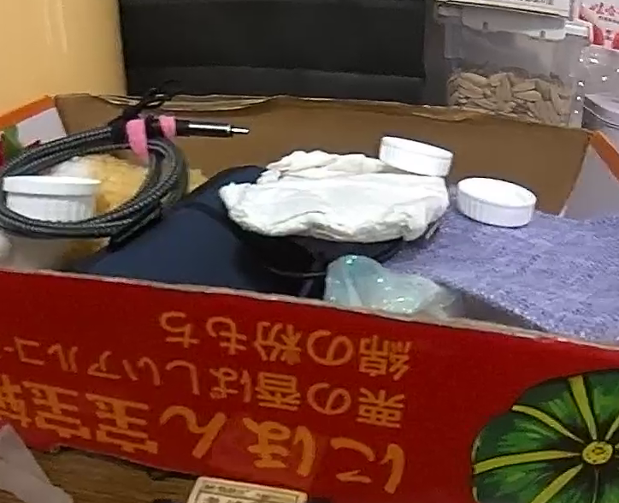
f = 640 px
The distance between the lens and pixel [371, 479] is 15.7 cm.
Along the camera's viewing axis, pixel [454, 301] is 16.9 cm out.
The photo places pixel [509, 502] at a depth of 15.1 cm.
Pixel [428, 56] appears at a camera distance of 50.0 cm.
